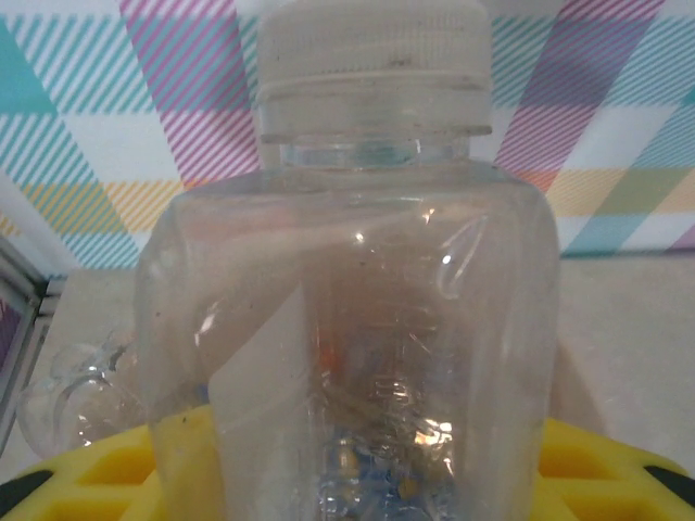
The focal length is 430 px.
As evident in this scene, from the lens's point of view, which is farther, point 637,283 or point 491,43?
point 637,283

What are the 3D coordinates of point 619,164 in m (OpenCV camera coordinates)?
(0.332, -0.116, 0.503)

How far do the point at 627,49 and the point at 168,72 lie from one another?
0.409 metres

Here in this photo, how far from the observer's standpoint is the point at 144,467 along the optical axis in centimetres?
6.4

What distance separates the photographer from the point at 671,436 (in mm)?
497

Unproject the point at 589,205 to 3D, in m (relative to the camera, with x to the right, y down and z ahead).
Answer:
(0.329, -0.075, 0.563)

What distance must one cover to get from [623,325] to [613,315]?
0.70 inches

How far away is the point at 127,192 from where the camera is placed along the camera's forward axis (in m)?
0.479

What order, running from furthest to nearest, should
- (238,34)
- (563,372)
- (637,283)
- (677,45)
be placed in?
(637,283), (677,45), (238,34), (563,372)

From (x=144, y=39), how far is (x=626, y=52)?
42.1 cm

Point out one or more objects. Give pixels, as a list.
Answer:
- clear bottle [348,271]

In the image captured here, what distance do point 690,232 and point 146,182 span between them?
75.9cm

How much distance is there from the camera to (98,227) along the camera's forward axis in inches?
20.52

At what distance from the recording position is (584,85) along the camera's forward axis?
0.409 metres

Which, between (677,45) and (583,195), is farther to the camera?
(583,195)

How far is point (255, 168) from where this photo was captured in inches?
18.31

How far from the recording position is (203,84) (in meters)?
0.378

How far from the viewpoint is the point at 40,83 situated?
366mm
